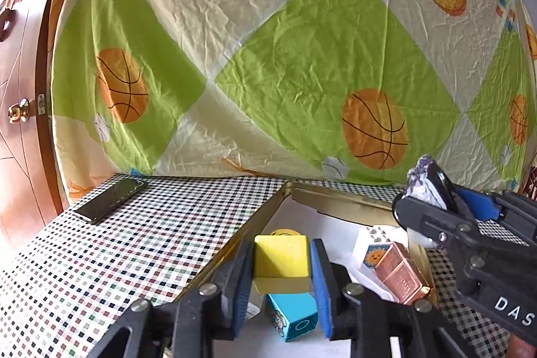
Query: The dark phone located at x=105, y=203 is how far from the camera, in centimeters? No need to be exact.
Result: 32 centimeters
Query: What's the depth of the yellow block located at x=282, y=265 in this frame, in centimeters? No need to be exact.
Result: 10 centimeters
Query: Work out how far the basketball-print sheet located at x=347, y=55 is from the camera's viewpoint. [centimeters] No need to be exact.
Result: 35 centimeters
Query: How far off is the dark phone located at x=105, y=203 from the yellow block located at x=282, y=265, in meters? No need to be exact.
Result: 0.39 meters
